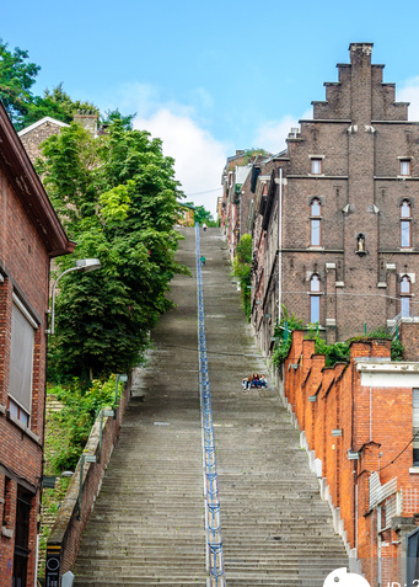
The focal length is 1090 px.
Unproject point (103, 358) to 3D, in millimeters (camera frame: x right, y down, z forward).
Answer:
(-4115, 2534, 42768)

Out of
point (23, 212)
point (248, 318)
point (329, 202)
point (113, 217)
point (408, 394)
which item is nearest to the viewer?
point (23, 212)

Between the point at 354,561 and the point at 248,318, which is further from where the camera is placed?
the point at 248,318

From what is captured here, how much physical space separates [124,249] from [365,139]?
15.5 metres

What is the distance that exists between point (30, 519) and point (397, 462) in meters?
9.86

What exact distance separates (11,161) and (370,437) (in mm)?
13257

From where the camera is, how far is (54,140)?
159ft

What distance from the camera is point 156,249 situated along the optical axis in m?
44.9

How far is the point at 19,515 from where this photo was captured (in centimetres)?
2239

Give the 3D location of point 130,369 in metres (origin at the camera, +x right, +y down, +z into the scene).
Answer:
(-3.23, 3.12, 45.05)

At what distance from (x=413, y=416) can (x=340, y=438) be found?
285 cm

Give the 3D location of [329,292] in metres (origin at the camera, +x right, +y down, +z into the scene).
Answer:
(5.77, -0.06, 52.33)

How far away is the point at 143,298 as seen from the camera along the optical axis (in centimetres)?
4453

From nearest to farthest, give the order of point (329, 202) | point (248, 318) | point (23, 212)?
point (23, 212), point (329, 202), point (248, 318)

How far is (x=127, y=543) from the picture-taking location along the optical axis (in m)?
28.6

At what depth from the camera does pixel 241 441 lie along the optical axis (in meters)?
38.4

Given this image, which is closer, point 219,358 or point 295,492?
point 295,492

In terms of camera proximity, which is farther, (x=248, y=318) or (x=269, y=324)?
(x=248, y=318)

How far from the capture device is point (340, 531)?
29.8 m

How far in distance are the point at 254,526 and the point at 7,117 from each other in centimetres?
1560

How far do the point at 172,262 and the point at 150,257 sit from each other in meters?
1.73

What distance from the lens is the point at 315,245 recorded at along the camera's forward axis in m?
53.2

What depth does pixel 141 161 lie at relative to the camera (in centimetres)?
4675
